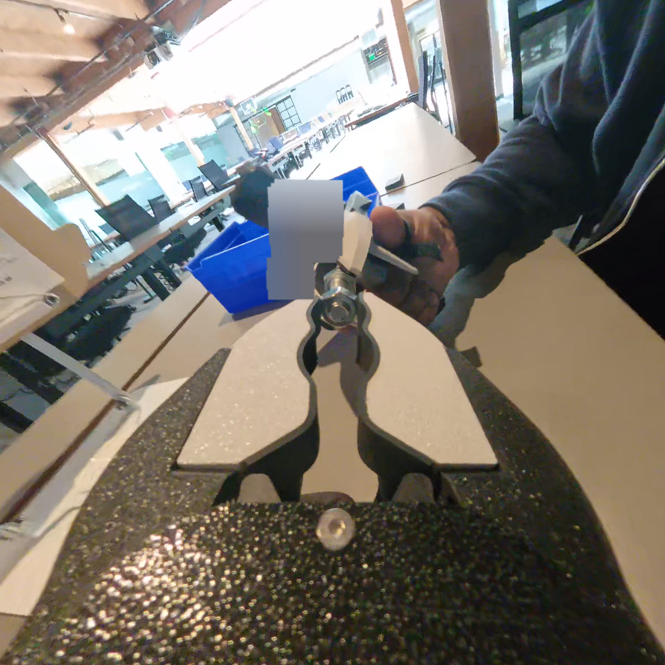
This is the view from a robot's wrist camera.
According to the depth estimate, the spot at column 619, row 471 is 0.153 m from the camera.
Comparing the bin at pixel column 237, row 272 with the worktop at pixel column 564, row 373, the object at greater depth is the bin.
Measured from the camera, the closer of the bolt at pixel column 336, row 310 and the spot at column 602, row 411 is the bolt at pixel column 336, row 310.
